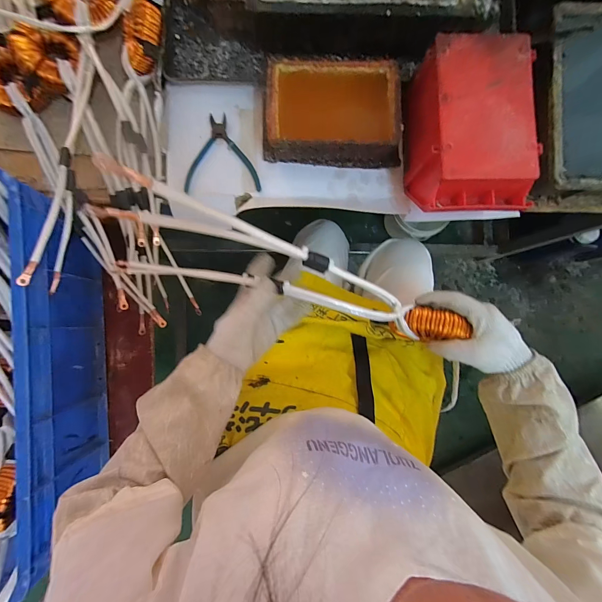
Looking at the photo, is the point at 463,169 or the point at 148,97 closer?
the point at 463,169

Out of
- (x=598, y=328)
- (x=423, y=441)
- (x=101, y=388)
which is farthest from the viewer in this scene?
(x=598, y=328)

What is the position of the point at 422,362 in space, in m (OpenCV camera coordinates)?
(0.201, 0.103, 0.503)

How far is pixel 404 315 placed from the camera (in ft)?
1.34

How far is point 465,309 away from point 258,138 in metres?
0.43

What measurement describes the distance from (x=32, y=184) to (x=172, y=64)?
0.32m

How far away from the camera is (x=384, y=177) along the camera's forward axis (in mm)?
522

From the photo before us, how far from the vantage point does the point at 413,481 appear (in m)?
0.27

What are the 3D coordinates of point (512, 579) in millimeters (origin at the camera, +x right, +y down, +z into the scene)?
(149, 196, 214)

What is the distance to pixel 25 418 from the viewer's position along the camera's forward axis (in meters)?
0.41

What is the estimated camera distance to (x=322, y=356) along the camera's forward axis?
0.50 metres

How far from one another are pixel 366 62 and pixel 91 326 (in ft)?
2.17

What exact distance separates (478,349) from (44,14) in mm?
803

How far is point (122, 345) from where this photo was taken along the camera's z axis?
2.004 ft

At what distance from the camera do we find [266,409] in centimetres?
42.7

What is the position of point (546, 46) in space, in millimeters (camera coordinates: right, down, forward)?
(390, -405, 488)

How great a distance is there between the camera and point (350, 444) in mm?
287

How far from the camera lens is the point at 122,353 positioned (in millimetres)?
612

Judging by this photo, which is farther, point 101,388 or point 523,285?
point 523,285

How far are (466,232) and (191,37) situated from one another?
4.050 ft

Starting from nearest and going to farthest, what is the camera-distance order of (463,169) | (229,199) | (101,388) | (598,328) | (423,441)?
(463,169) < (423,441) < (229,199) < (101,388) < (598,328)

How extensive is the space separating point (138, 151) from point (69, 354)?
363mm

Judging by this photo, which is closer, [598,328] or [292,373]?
[292,373]
